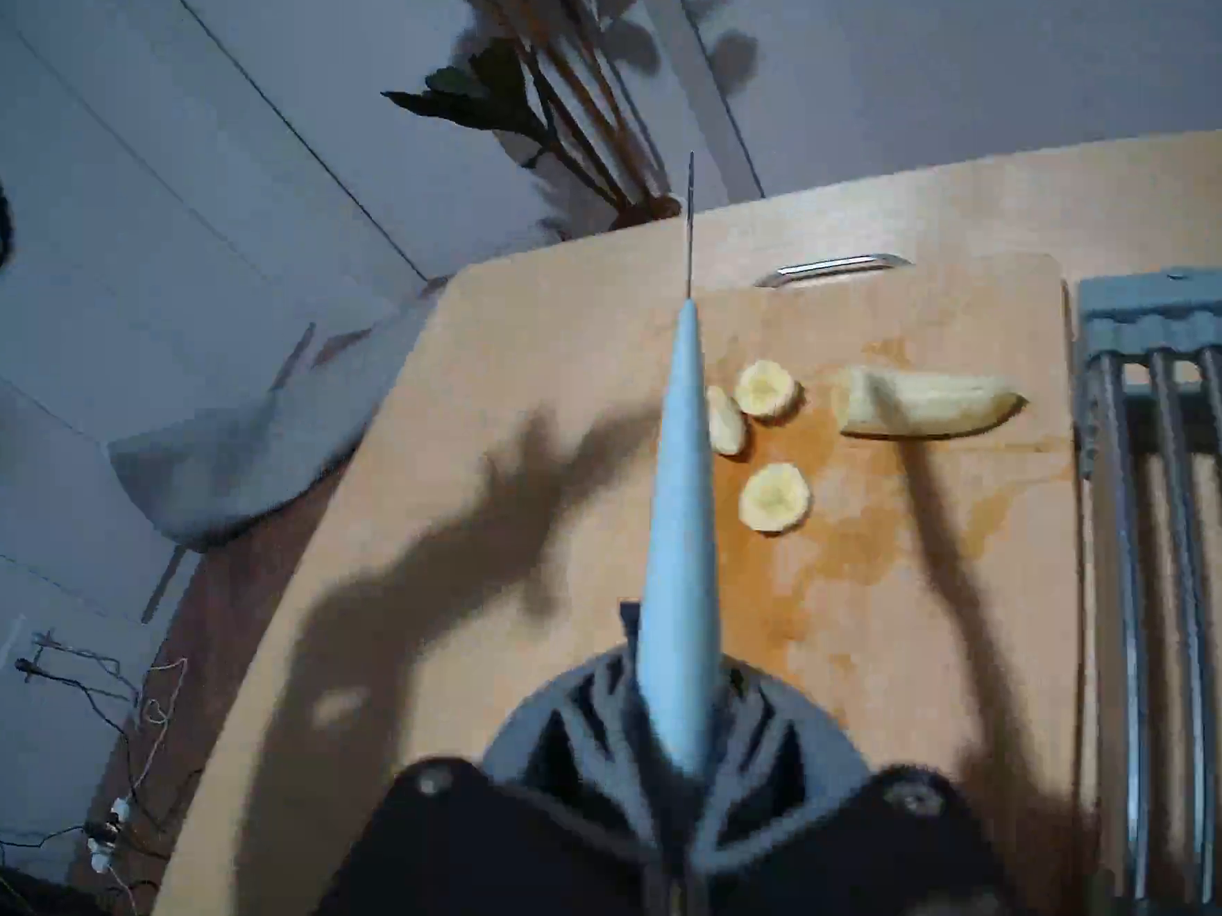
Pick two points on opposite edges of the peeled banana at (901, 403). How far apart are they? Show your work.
True size ≈ 7.7 cm
Edge pixels: (834, 399), (1012, 410)
Apparent size = √((1012 − 834)² + (410 − 399)²) = 178 px
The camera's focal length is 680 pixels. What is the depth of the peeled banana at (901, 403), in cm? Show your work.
Distance = focal length × true size ÷ apparent size = 680 × 7.7 ÷ 178 = 29.4 cm
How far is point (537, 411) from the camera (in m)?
0.463
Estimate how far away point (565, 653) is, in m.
0.326
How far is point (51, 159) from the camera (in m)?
1.597
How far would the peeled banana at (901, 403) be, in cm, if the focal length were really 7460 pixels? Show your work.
Distance = focal length × true size ÷ apparent size = 7460 × 7.7 ÷ 178 = 322.7 cm
